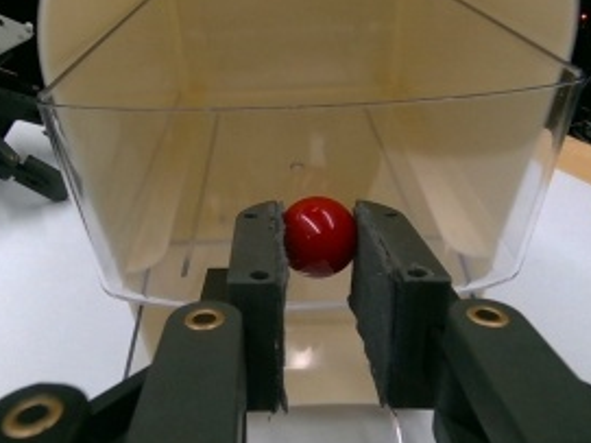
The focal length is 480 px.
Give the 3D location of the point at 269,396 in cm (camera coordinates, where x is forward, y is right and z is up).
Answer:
(7.8, -0.4, -2.8)

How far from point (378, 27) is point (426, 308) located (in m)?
0.264

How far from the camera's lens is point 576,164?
0.419 meters

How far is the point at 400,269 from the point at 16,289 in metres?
0.283

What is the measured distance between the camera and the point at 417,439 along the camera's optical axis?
0.214m

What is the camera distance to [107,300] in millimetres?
279

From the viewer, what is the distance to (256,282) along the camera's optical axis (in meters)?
0.074

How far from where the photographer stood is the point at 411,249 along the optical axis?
84 mm

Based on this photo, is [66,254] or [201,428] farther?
[66,254]

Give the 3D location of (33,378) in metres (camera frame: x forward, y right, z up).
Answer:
(0.237, -0.133, -0.080)

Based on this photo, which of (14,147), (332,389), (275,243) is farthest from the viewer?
(14,147)

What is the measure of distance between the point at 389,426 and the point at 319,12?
23.6 centimetres

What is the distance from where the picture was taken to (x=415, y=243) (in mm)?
86

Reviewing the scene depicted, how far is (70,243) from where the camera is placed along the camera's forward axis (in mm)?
318

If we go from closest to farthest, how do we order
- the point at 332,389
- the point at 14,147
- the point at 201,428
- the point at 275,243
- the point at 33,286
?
the point at 201,428 < the point at 275,243 < the point at 332,389 < the point at 33,286 < the point at 14,147

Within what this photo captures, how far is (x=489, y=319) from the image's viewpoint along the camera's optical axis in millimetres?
71

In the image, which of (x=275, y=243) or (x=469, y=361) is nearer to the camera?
(x=469, y=361)

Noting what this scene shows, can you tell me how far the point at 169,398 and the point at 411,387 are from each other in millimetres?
44

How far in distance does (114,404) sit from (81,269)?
262 mm

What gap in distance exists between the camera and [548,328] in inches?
10.36

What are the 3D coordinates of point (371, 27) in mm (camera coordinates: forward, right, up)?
(299, 48, 124)

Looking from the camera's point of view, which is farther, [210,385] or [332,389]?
[332,389]

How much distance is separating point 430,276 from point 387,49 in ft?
0.862
